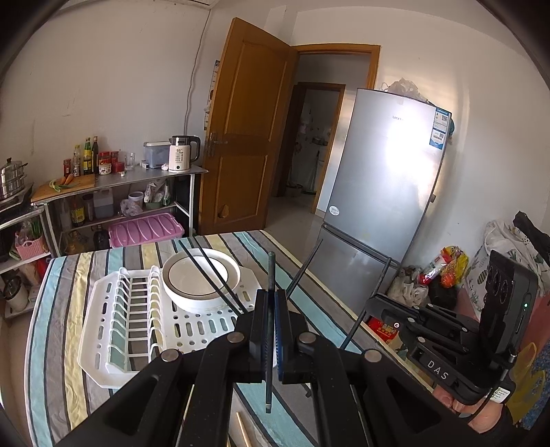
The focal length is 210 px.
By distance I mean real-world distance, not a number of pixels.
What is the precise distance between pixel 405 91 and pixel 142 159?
1815 mm

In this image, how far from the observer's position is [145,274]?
0.43 meters

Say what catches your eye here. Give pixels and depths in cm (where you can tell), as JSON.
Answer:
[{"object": "silver refrigerator", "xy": [385, 193], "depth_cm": 86.1}, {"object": "white dish rack", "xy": [116, 320], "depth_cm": 29.8}, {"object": "pale wooden stick", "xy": [243, 430]}, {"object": "white bowl", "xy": [198, 276], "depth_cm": 40.9}]

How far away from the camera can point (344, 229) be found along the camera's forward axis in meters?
1.06

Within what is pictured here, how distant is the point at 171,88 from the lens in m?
1.19

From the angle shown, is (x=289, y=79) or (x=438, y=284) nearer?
(x=438, y=284)

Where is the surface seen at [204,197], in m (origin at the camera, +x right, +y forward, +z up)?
(-0.528, 1.556, 0.331)

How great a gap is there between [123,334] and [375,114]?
117.2 cm

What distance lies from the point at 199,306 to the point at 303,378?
0.993 feet

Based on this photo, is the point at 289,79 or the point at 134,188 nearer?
the point at 134,188

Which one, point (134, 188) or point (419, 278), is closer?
point (419, 278)

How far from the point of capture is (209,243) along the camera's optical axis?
2.039 ft

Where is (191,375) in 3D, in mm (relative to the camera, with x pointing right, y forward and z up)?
(-30, 62, -49)

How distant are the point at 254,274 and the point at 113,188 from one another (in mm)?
1397

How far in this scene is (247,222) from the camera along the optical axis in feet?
6.80

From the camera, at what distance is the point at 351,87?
2114 mm

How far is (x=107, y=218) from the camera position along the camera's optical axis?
1.17 meters

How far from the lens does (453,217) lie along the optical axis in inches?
40.04
